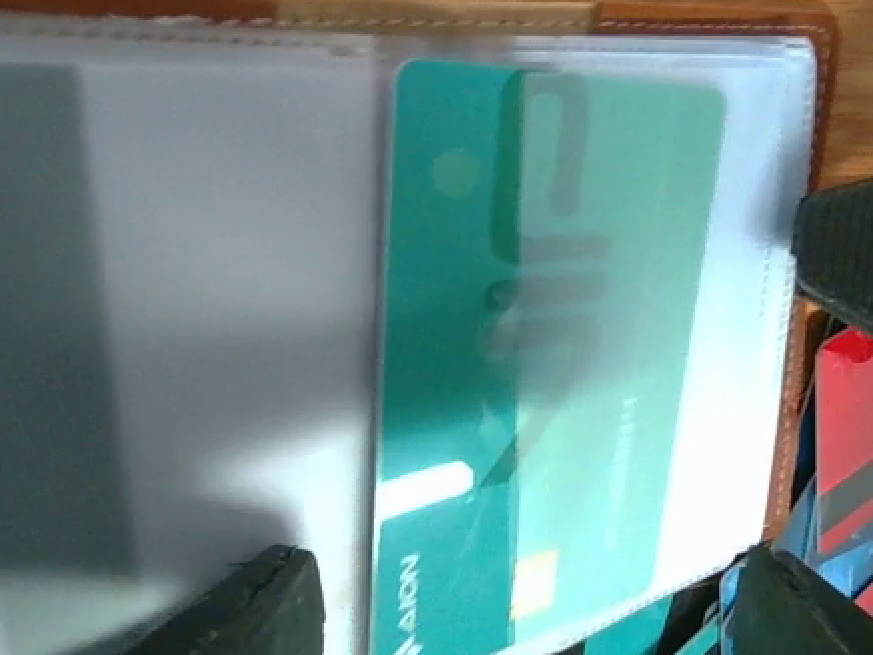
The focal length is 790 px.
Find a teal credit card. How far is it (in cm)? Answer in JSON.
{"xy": [553, 193], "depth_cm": 10.5}
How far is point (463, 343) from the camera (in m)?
0.104
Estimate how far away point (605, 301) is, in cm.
11.3
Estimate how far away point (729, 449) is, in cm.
14.0
